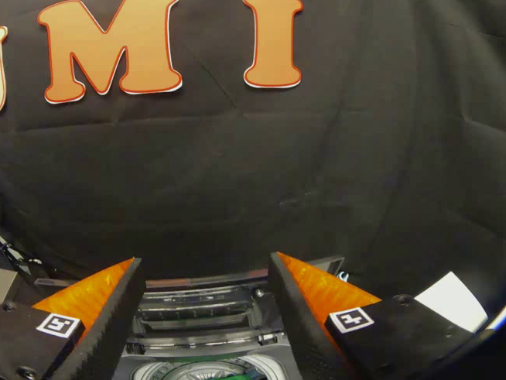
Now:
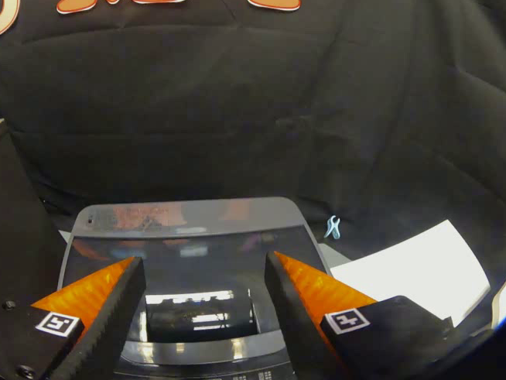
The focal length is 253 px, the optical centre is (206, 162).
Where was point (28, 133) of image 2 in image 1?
[33, 214]
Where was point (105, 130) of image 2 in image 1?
[111, 219]
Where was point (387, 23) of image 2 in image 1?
[390, 81]
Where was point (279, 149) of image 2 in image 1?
[286, 226]
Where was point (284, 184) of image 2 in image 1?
[292, 254]
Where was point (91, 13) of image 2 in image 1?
[81, 105]
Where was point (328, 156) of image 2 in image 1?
[334, 225]
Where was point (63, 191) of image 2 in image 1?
[75, 263]
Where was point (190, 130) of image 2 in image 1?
[196, 218]
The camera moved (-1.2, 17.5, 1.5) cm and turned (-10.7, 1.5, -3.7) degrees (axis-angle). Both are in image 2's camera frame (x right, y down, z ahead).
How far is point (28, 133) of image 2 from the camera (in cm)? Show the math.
Match in image 1: (33, 214)
Lens distortion: too large to triangulate
Depth by eye ≈ 79.8 cm
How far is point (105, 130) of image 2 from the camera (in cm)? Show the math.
Match in image 1: (111, 219)
Lens distortion: too large to triangulate
Depth by eye ≈ 81.2 cm
